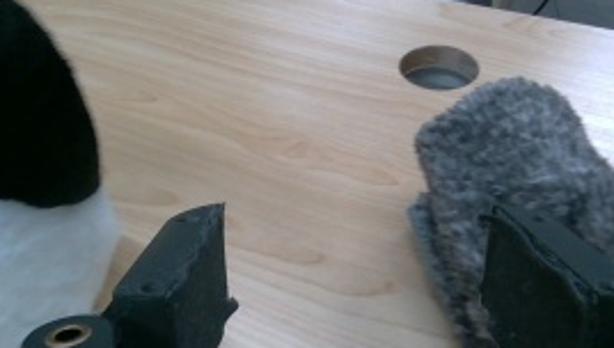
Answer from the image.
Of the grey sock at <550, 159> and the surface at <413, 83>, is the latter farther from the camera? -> Yes.
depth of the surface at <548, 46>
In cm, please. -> Maybe 32.6 centimetres.
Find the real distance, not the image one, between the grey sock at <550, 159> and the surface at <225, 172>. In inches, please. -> My estimate is 6.3 inches.
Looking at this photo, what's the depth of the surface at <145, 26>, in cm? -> Close to 38.5 centimetres.
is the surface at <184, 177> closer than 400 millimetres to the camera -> Yes.
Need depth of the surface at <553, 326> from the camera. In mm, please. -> Roughly 73 millimetres.
